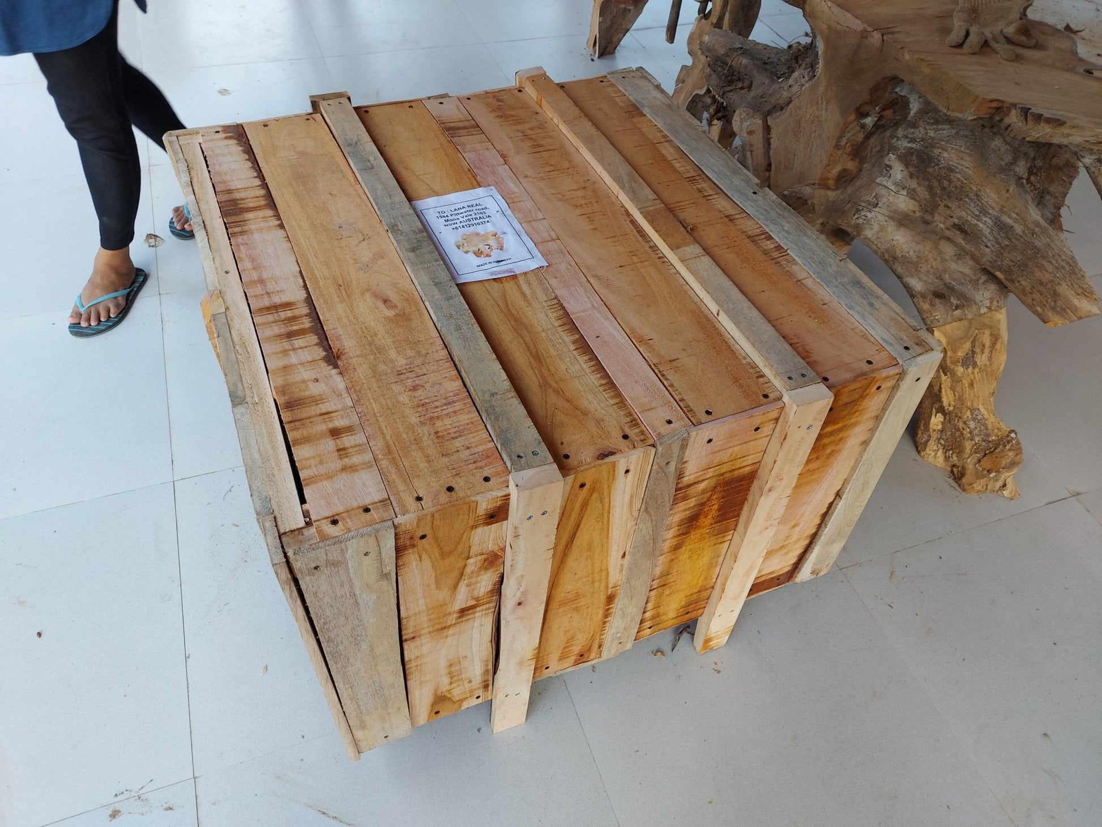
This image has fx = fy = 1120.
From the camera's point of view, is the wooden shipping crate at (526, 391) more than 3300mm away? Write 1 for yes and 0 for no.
0
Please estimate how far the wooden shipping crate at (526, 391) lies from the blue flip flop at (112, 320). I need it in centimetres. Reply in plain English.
The direct distance between the wooden shipping crate at (526, 391) and the blue flip flop at (112, 320) works out to 117.6cm.
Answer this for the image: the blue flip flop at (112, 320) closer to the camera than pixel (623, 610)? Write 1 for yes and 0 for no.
0
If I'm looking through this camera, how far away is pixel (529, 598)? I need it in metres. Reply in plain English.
Along the camera's viewing axis, pixel (529, 598) is 1.525m out.
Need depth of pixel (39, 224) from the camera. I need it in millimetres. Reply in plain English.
Pixel (39, 224) has a depth from the camera of 2496mm.
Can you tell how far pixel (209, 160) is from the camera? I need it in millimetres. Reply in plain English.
Along the camera's viewing axis, pixel (209, 160) is 1774mm out.
